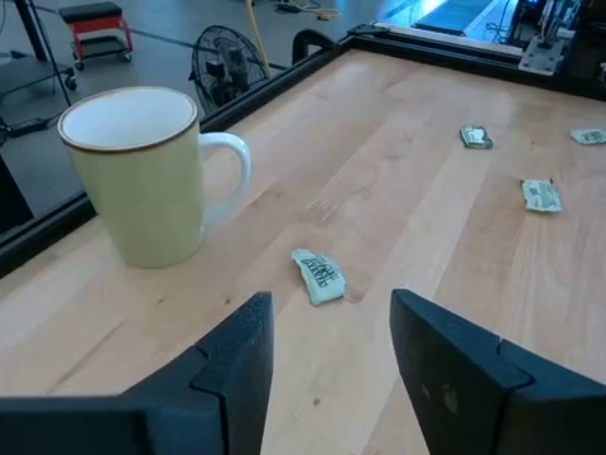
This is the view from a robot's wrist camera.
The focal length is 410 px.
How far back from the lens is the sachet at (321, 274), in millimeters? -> I'd say 323 mm.
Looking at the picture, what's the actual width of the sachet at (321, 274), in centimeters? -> 3.0 cm or so.
